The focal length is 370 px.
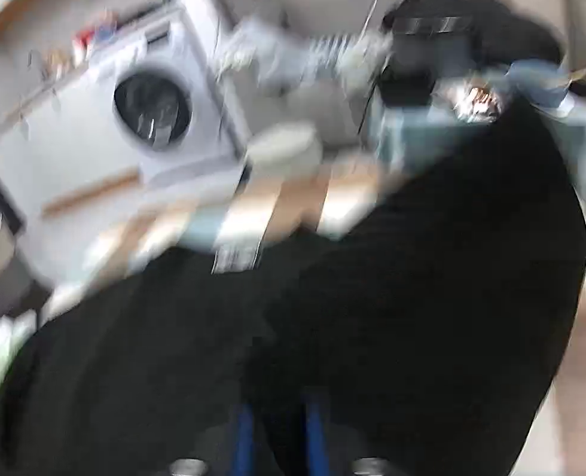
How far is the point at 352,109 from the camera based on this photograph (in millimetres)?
1788

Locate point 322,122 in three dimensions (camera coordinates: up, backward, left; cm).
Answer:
(61.7, -189.4, -15.8)

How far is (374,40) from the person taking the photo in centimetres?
158.8

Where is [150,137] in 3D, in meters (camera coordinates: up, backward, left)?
(0.714, -2.316, 0.941)

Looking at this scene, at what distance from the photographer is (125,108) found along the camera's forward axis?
2.246m

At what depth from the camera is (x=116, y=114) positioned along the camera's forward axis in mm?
2238

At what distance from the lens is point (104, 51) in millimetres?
2042

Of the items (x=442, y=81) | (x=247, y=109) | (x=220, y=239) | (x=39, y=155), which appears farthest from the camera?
(x=39, y=155)

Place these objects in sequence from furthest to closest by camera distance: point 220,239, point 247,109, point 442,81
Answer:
point 247,109 > point 442,81 > point 220,239

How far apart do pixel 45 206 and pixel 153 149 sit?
1.705 m

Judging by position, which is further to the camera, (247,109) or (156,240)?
(247,109)

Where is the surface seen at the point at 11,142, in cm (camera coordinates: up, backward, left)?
(107.9, -268.5, 263.0)

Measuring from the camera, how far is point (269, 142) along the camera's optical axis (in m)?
1.841

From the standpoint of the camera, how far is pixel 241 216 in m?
0.567

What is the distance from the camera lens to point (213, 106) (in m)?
2.208

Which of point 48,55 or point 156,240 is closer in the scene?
point 156,240

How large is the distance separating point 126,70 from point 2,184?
1.962 metres

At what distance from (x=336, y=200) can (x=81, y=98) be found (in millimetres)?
2690

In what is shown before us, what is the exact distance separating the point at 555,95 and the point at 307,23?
1.899 meters

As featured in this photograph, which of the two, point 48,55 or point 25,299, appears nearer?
point 25,299

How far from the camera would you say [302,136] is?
1790 mm

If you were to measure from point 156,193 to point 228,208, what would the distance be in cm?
205.5

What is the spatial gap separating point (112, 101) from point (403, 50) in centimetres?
189.8
